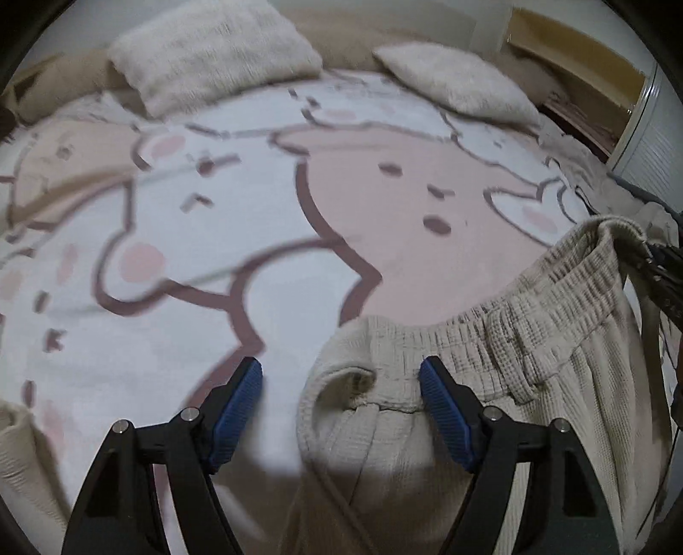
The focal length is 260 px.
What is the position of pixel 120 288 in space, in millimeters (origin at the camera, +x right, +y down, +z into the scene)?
(-153, -3, 136)

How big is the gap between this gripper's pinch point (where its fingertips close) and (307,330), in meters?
0.03

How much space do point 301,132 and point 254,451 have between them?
0.32 metres

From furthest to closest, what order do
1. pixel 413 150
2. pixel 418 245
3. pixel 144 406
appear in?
pixel 413 150, pixel 418 245, pixel 144 406

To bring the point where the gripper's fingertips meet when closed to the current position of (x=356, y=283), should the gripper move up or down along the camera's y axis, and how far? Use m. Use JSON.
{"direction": "up", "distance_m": 0.041}

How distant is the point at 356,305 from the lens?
0.517 feet

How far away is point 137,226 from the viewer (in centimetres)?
16.6

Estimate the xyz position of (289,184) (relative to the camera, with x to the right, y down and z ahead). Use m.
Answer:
(-0.043, -0.095, 0.213)

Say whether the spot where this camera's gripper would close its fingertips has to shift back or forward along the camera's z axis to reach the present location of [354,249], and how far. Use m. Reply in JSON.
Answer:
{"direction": "forward", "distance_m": 0.052}

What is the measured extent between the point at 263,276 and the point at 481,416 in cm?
13.9

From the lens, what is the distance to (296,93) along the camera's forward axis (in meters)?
0.38

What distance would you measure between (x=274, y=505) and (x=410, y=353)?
105 mm

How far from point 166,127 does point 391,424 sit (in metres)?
0.42

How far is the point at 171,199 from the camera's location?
18.6 cm

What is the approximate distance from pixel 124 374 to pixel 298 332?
0.11 metres

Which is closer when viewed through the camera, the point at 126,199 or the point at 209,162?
the point at 126,199

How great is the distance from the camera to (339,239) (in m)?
0.19

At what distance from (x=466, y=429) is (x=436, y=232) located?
0.582 feet

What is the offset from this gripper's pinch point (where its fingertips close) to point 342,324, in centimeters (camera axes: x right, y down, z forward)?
(0.2, -1.6, 1.8)

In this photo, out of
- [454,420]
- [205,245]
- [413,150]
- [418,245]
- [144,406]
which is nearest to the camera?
[454,420]

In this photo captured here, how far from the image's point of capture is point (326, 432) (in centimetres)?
10.7

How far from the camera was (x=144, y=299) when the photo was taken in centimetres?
13.6

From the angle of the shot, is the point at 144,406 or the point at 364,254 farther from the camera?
the point at 364,254

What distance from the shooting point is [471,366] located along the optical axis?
5.02 inches

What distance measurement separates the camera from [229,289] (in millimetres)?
151

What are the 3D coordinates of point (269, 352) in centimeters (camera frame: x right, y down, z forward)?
(-3.7, 3.2, 13.4)

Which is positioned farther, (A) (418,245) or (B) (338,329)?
(A) (418,245)
